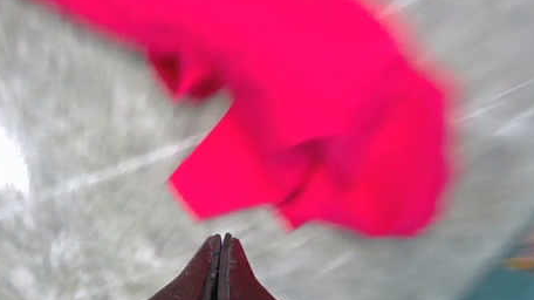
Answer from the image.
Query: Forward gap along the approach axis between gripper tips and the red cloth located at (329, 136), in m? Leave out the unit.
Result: 0.11
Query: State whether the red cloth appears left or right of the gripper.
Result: right
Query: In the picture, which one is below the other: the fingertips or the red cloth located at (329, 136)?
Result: the fingertips
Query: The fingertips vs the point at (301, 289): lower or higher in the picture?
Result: higher
